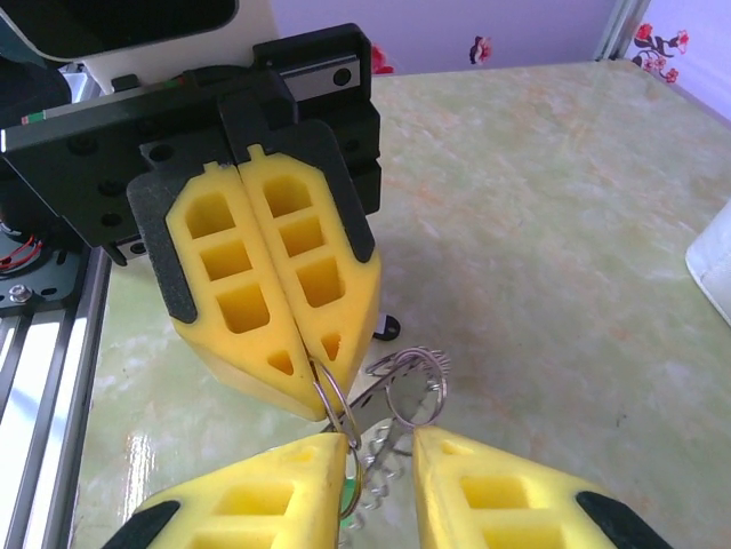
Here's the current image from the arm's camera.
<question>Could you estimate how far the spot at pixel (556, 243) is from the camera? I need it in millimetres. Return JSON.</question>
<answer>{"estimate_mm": 399}</answer>
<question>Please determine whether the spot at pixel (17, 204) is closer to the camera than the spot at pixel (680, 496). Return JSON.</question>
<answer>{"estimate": false}</answer>
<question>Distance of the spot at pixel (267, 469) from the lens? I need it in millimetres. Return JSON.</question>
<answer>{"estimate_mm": 73}</answer>
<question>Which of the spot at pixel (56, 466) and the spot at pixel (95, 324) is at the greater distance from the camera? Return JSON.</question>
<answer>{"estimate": "spot at pixel (95, 324)"}</answer>
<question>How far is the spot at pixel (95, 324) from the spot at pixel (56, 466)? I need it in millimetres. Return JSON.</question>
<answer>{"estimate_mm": 102}</answer>
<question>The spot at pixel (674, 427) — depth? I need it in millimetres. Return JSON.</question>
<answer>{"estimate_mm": 289}</answer>
